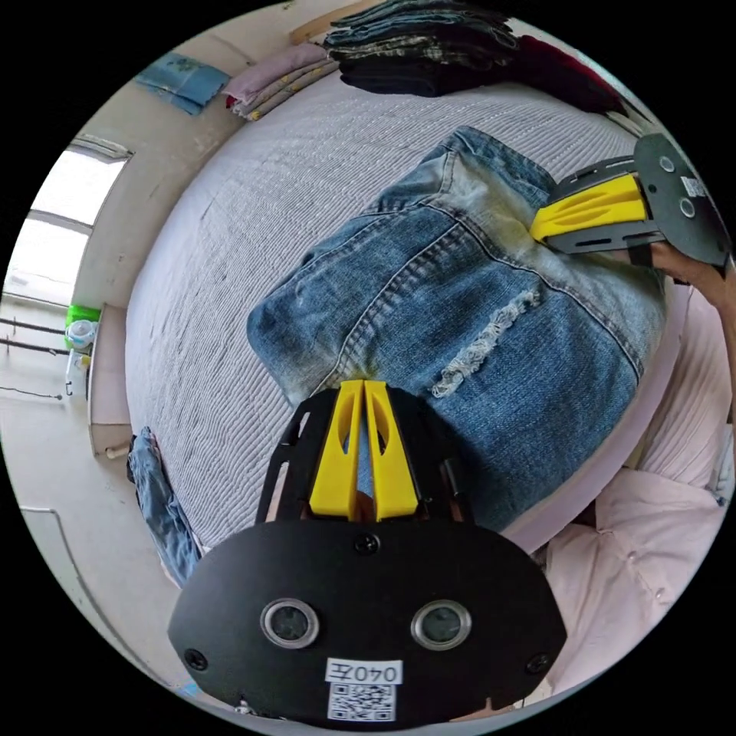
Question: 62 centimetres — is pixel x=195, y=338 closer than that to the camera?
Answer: yes

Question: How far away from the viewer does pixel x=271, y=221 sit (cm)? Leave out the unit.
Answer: 29.6

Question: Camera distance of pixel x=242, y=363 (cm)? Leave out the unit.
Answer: 27.7

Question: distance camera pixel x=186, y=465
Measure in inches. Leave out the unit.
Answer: 13.6

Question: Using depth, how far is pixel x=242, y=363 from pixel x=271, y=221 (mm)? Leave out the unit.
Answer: 250

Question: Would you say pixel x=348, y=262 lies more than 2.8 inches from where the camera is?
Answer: yes

